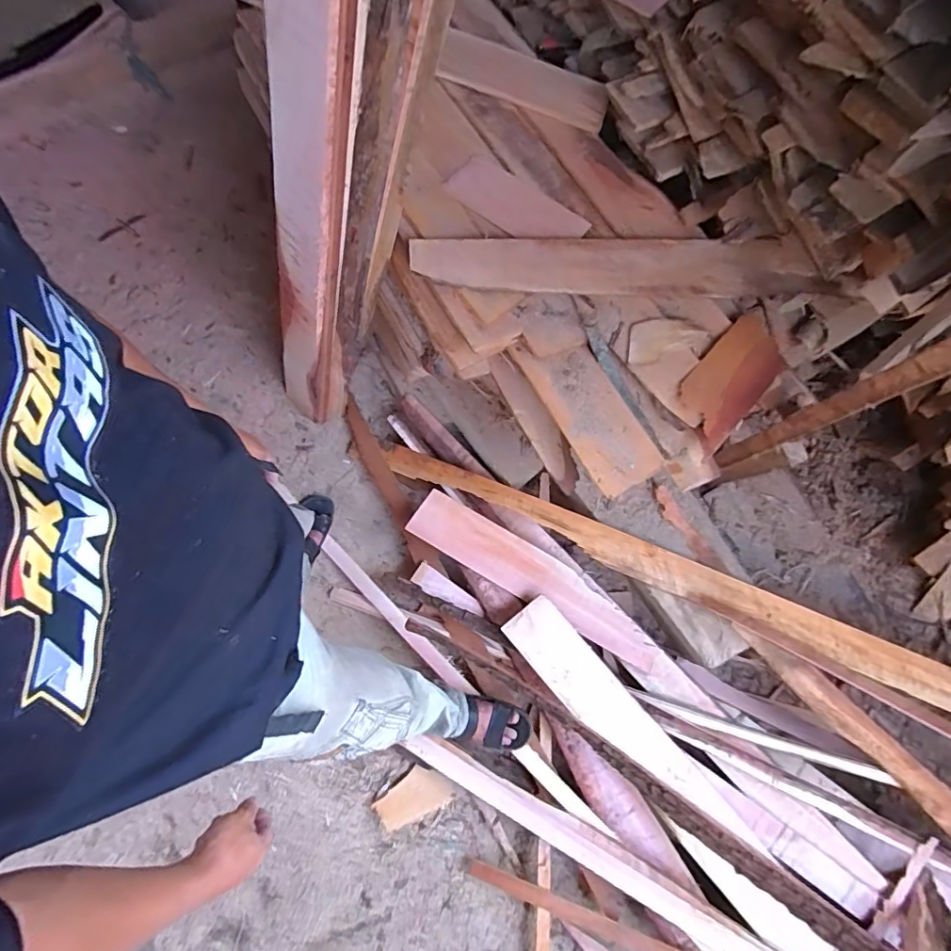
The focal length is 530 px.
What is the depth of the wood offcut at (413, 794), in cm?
119.4
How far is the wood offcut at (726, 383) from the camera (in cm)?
105.3
